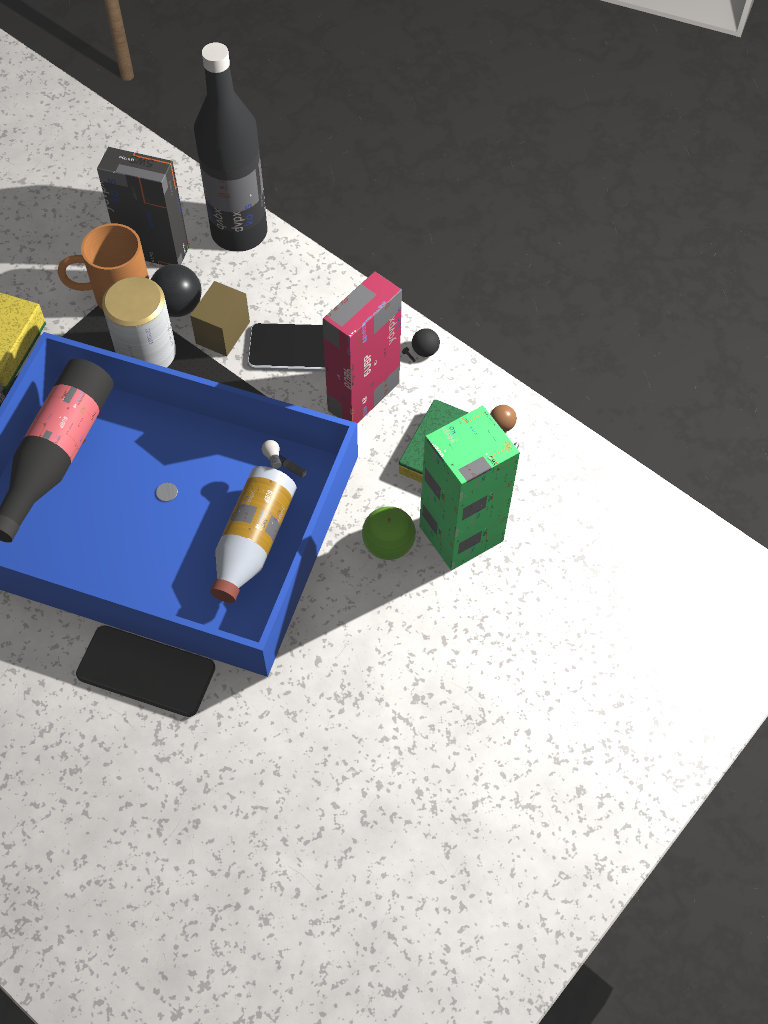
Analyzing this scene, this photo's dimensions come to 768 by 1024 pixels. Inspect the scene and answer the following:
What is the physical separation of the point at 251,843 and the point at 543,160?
5.828 ft

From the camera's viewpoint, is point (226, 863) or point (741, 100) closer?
point (226, 863)

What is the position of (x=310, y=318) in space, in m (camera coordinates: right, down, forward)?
(-0.094, -0.249, 1.679)

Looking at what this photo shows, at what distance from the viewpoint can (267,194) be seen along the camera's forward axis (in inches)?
104.12

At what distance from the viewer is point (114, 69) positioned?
9.228ft

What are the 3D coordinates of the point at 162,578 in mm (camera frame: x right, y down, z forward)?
(-253, 76, 1494)

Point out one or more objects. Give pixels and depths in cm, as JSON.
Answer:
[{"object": "battery", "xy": [292, 467], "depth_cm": 155.5}, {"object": "phone", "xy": [146, 670], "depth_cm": 143.5}]

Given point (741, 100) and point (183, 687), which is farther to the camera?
point (741, 100)

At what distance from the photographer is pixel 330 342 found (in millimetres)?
1476

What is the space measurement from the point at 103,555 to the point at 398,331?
430mm

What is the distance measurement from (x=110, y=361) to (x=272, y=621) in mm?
403

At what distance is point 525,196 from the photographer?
2646 millimetres

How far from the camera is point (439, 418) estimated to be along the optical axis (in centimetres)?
157.5

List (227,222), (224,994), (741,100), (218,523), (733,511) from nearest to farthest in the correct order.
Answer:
1. (224,994)
2. (218,523)
3. (227,222)
4. (733,511)
5. (741,100)

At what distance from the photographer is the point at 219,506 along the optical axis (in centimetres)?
154.0

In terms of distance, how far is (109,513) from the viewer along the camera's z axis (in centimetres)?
153.5

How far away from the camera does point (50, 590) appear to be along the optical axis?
1435 millimetres

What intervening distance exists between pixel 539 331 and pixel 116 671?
1310mm
